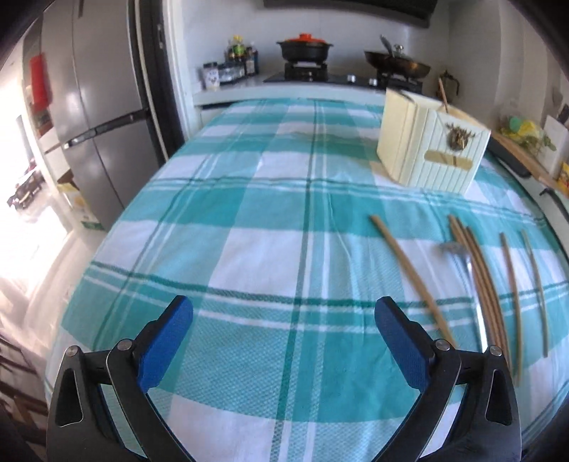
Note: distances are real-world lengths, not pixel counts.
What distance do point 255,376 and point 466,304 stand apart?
204 mm

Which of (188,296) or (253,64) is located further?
(253,64)

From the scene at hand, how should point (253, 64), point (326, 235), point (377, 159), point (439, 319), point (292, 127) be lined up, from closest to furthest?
point (439, 319) < point (326, 235) < point (377, 159) < point (292, 127) < point (253, 64)

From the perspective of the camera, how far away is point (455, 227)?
22.0cm

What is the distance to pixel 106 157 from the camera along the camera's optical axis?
0.786 m

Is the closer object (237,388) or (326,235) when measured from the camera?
(237,388)

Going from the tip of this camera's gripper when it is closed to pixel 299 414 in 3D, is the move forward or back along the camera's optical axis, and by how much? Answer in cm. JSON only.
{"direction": "back", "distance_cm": 2.0}

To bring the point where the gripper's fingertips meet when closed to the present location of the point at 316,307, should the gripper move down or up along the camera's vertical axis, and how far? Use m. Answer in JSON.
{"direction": "down", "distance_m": 0.023}

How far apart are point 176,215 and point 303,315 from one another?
0.642 feet

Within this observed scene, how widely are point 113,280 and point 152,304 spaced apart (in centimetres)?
6.8

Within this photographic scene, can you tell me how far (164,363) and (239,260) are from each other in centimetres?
13.7

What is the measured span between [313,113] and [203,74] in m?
0.492

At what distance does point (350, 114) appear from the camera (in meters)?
0.522

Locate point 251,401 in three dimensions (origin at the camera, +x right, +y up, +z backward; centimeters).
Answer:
(-2.1, -11.4, -11.8)

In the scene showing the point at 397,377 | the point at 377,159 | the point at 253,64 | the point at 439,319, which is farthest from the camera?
the point at 253,64

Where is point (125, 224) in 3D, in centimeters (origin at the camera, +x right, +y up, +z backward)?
(-21.6, 1.5, -24.7)

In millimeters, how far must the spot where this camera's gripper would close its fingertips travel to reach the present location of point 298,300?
50

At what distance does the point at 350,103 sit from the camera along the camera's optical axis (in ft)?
1.977

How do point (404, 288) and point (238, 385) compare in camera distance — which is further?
point (404, 288)

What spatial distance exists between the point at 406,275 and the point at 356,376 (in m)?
0.107

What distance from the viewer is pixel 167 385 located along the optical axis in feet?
0.395

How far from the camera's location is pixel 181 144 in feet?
2.355

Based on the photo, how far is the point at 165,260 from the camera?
8.08 inches

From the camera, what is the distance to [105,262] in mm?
202

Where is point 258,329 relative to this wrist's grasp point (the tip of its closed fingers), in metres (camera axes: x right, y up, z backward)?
(-0.018, -0.038, -0.028)

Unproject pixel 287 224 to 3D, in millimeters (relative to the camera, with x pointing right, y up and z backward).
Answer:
(5, 12, -237)

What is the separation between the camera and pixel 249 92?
0.626 m
